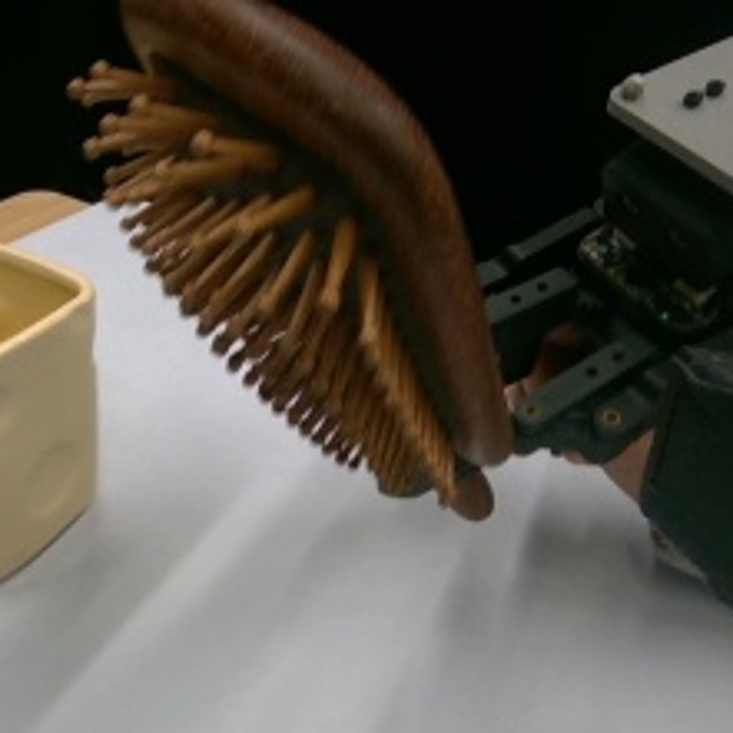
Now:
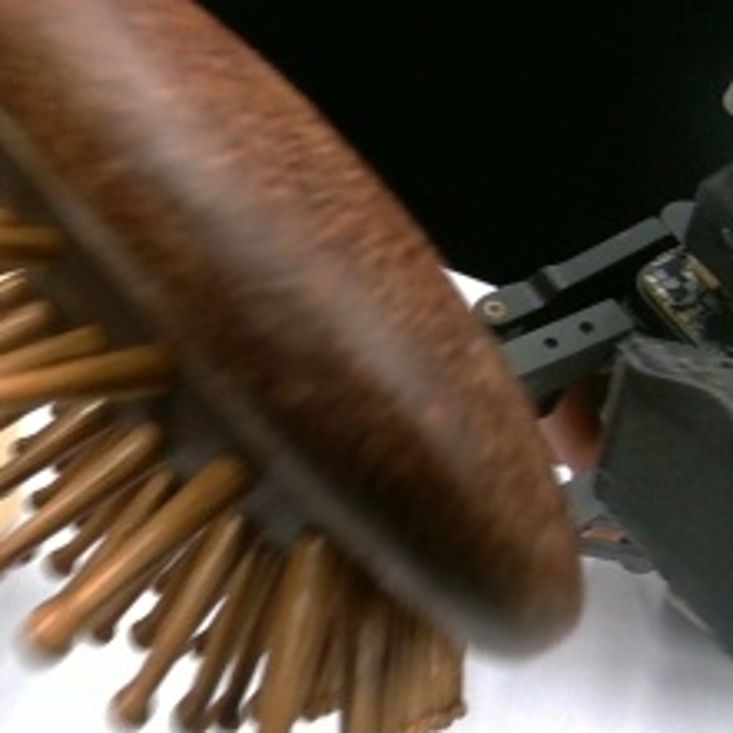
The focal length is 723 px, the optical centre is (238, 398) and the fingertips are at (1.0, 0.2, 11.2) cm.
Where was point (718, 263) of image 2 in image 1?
[630, 228]
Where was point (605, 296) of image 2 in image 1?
[555, 265]
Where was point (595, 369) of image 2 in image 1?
[556, 327]
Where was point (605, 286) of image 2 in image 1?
[554, 257]
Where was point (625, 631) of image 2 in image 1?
[613, 576]
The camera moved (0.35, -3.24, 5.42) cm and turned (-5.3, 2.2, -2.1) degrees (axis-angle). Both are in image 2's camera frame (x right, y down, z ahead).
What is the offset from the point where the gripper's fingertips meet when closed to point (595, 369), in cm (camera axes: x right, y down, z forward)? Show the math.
In image 1: (556, 327)
Lens distortion: small
Corrected for the turn = (556, 327) rotated by (5.3, -2.2, 2.1) degrees = (531, 272)
Parallax in y = 272 - 369 = -97 px
Pixels from centre = 272 - 398 = -126 px
Depth = (focal length · move down - pixels from centre · move ahead) / parallax = (723 · (-3.24) - (-126) · 5.42) / (-97) = (-2342.52 - (-682.92)) / (-97) = -1659.6 / (-97) = 17.1 cm
Right of the camera = (x - centre x) · depth / focal length = (595 - 238) · 17.1 / 723 = 8.4 cm
Down from the camera = (y - centre y) · depth / focal length = (369 - 398) · 17.1 / 723 = -0.7 cm
From the fingertips = (right, down, depth) - fingertips = (8.4, -0.7, 17.1) - (1.0, 0.2, 11.2) = (7.4, -0.9, 5.9) cm
Between the fingers? no
